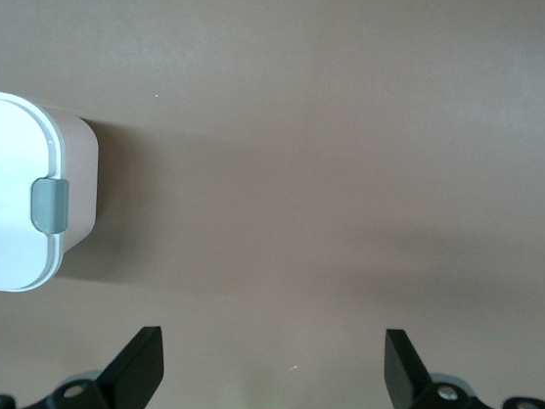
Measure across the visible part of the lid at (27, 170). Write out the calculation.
Actual size ≈ 22.4 cm
Edge pixels: (27, 101), (27, 289)
Size in the image = 289 - 101 = 188 px
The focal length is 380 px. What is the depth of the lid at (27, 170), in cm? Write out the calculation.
Depth = focal length * actual size / size in the image = 380 * 22.4 / 188 = 45.3 cm
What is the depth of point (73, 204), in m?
0.480
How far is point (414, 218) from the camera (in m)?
0.602
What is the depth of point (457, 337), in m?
0.645
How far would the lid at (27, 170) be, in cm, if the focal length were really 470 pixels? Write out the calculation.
Depth = focal length * actual size / size in the image = 470 * 22.4 / 188 = 56.0 cm
